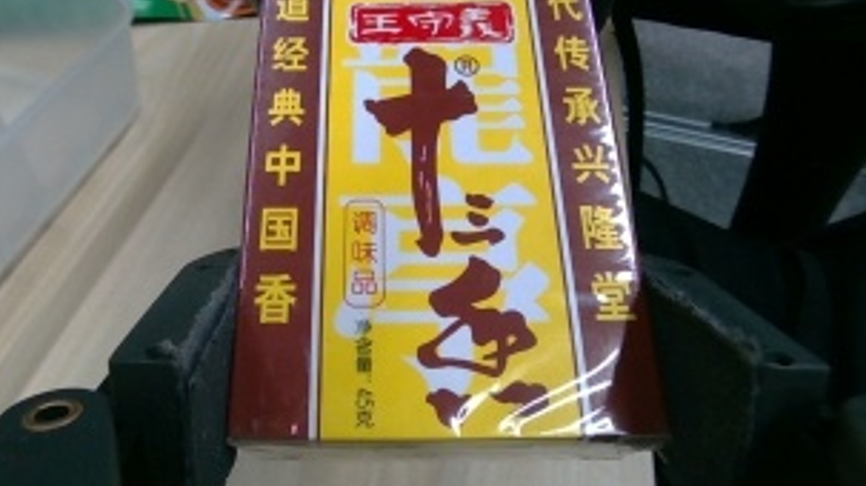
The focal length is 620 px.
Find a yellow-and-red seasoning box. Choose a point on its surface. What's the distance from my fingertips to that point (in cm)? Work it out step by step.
Where the fingertips would meet: at (433, 295), depth ≈ 11.4 cm
Yellow-and-red seasoning box: at (444, 324), depth ≈ 7.8 cm
Ahead = object depth − fingertip depth = 7.8 − 11.4 = -3.6 cm
Right of the fingertips ≈ -0.2 cm
Down from the fingertips ≈ 0.1 cm
Total distance = √(ahead² + right² + down²) = √((-3.6)² + (-0.2)² + 0.1²) = 3.6 cm
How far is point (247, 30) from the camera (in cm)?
33.3
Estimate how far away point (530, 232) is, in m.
0.08
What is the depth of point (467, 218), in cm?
8.4
